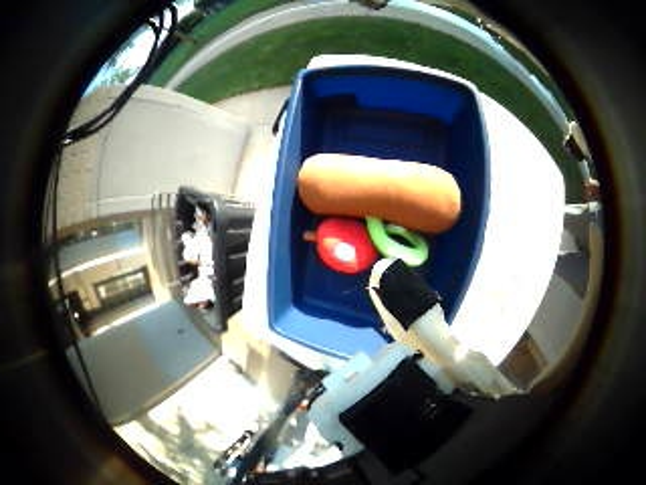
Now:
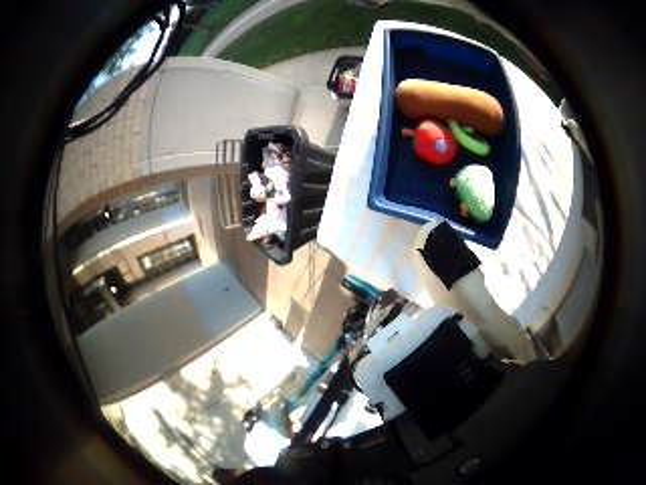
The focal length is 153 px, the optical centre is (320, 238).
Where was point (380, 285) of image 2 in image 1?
[309, 366]
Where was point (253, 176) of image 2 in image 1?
[186, 237]
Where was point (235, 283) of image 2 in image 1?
[189, 325]
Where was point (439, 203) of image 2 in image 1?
[354, 307]
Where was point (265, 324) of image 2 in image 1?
[224, 368]
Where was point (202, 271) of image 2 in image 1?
[156, 309]
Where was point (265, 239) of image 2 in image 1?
[201, 304]
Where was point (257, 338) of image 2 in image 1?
[218, 382]
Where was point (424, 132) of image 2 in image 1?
[324, 249]
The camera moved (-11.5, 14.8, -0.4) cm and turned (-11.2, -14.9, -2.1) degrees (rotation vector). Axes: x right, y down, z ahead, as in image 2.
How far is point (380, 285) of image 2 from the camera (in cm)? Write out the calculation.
Same point in image 1: (309, 366)
Lens distortion: too large to triangulate
Depth by eye ≈ 41.0 cm
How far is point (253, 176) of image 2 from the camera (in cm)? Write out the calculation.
Same point in image 1: (186, 237)
Lens distortion: too large to triangulate
Depth by eye ≈ 64.0 cm
